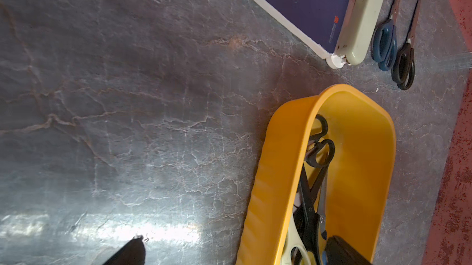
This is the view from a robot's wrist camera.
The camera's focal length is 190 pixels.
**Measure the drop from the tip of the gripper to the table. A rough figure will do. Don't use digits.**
nine centimetres

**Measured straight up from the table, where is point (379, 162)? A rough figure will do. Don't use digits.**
five centimetres

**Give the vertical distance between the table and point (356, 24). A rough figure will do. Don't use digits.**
three centimetres

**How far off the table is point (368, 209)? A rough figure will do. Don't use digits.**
five centimetres

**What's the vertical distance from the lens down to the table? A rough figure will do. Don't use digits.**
seventeen centimetres

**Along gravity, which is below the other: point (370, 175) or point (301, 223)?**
point (301, 223)

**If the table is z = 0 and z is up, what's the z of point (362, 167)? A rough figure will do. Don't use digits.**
four centimetres

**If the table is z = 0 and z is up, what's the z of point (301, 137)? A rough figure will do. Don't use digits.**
six centimetres

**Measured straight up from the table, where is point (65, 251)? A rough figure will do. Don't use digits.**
zero centimetres

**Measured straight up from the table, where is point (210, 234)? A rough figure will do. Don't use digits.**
zero centimetres

